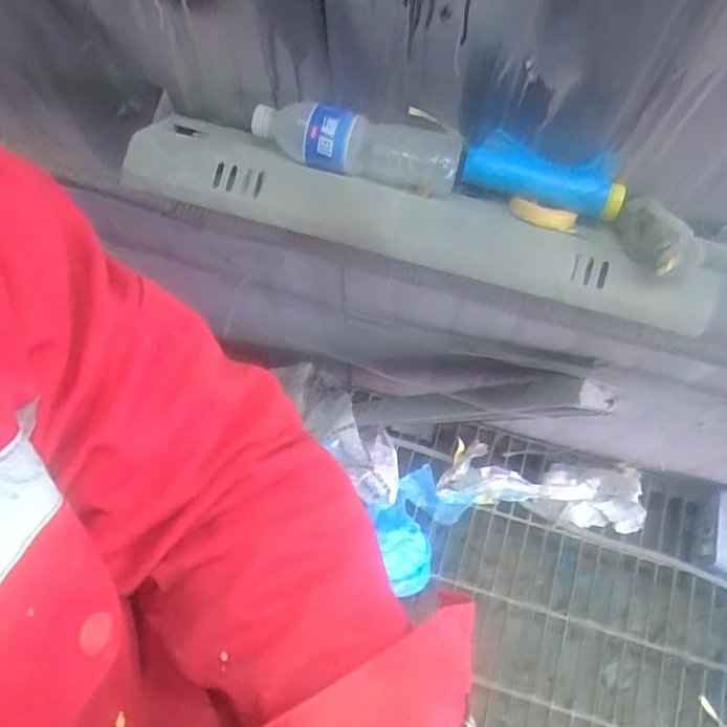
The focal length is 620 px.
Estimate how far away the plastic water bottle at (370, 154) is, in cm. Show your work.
Opposite edges: (250, 122), (458, 168)
Real span ≈ 23.6 cm
Apparent span = √((458 - 250)² + (168 - 122)²) = 213 px
Distance from the camera = focal length × real span / apparent span = 620 × 23.6 / 213 = 68.7 cm
